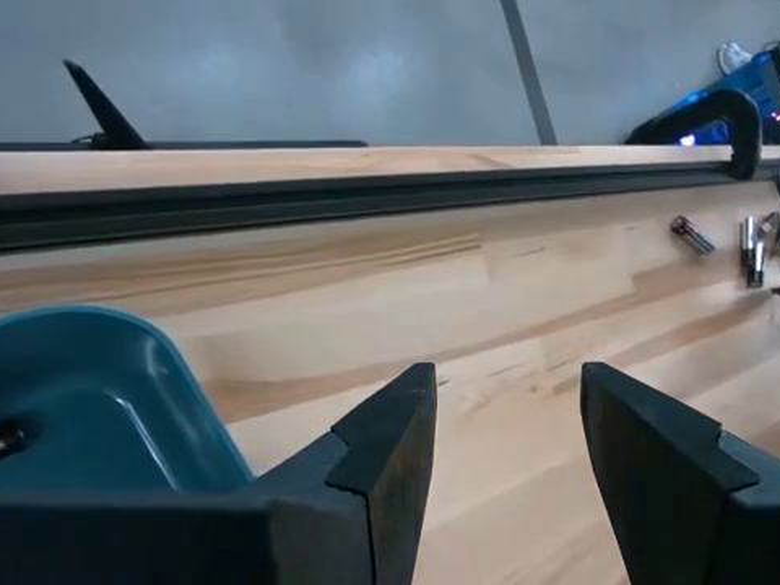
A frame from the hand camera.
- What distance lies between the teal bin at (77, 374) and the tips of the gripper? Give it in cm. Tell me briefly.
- 20.5 cm away.
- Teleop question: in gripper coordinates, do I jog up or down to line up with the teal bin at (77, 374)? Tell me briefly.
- The gripper should go down.
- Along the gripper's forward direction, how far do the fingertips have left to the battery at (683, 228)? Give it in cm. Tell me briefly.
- 37.6 cm ahead.
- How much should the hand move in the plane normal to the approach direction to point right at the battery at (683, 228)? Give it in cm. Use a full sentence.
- Move the gripper 18.5 cm to the right and 4.9 cm down.
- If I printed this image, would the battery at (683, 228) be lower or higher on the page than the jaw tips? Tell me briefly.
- The battery at (683, 228) is higher in the image.
